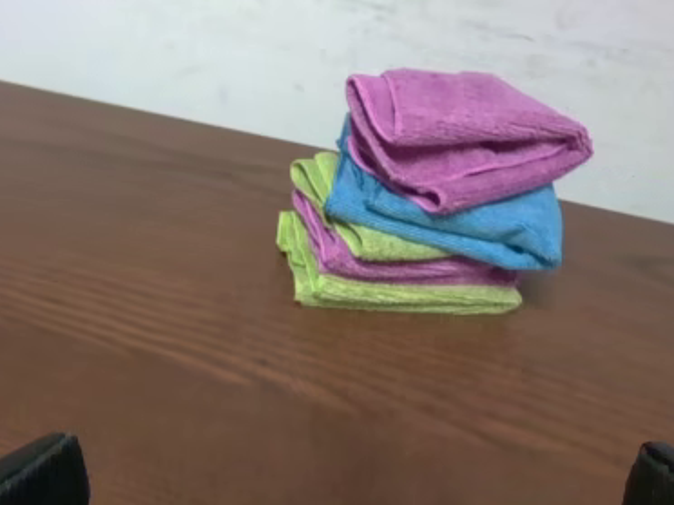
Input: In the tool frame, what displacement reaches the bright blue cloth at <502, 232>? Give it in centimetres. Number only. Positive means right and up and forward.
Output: [9.4, -7.4, 26.8]
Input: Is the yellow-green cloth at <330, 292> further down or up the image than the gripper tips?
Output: up
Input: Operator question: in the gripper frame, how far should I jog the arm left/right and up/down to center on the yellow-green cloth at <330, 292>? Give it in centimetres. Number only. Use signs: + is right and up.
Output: [-1.5, -11.8]
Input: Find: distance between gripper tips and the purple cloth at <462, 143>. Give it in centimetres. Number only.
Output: 30.4
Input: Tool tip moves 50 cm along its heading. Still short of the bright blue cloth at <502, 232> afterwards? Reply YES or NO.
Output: NO
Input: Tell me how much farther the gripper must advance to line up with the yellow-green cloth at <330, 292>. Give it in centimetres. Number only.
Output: 26.9
